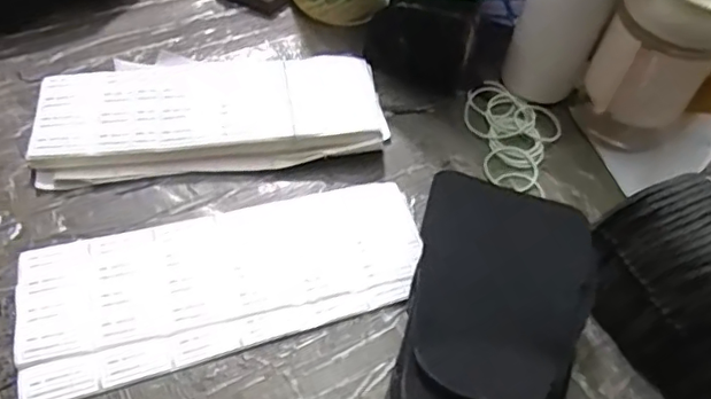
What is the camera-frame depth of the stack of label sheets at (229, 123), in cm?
51.4
